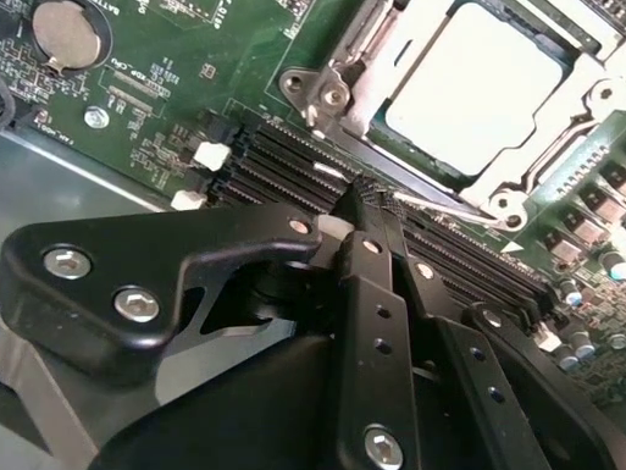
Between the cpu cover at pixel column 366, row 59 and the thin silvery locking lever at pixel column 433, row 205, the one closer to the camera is the cpu cover.
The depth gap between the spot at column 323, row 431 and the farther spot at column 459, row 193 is 101mm.
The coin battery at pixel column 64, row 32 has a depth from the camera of 148mm.
